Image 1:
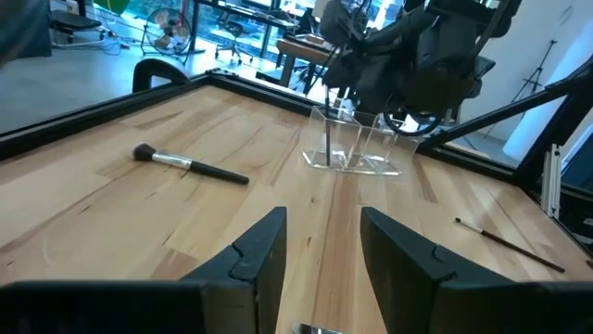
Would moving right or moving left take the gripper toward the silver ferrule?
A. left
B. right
A
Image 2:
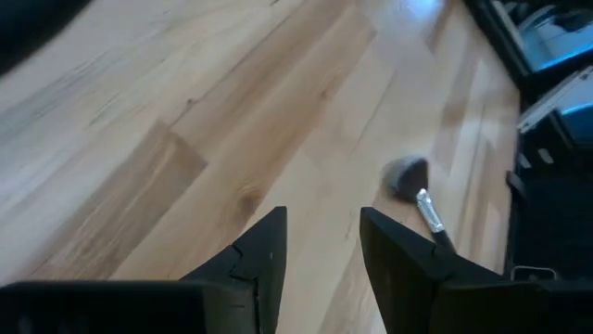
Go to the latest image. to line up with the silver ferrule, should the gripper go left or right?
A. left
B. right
B
